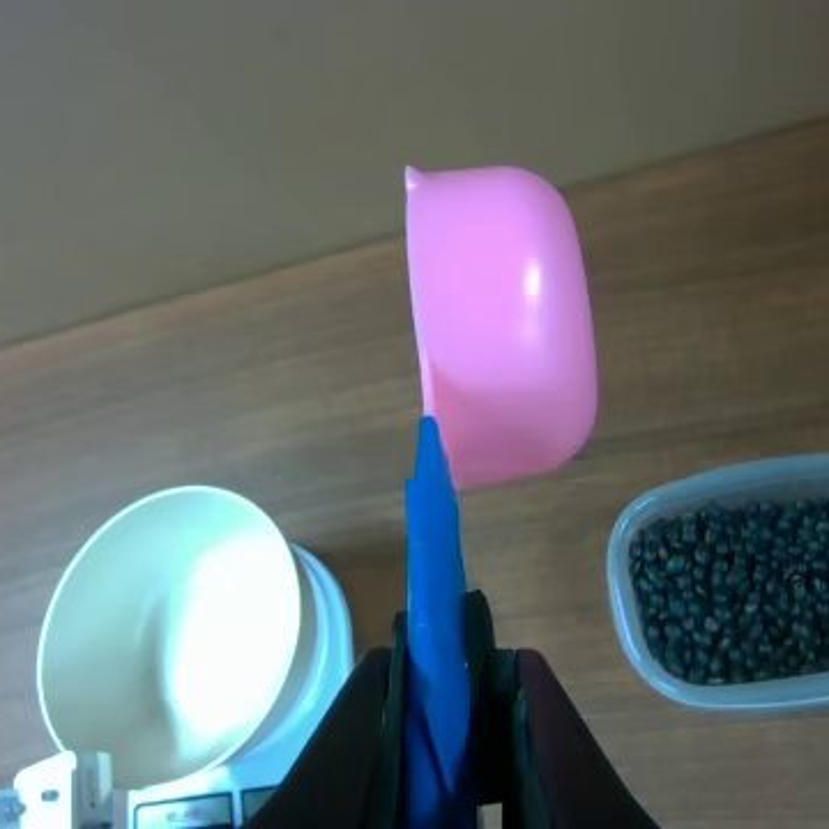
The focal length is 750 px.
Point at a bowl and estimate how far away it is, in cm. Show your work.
Pixel: (804, 475)
Opposite edges: (766, 462), (801, 706)
Apparent span = √((801 - 766)² + (706 - 462)²) = 246 px
Physical span ≈ 12.1 cm
Depth = focal length × physical span / apparent span = 750 × 12.1 / 246 = 36.9 cm
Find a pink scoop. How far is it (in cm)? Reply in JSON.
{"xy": [498, 284], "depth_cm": 13.7}
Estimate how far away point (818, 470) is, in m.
0.391
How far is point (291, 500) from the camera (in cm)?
55.3
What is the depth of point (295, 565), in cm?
41.4
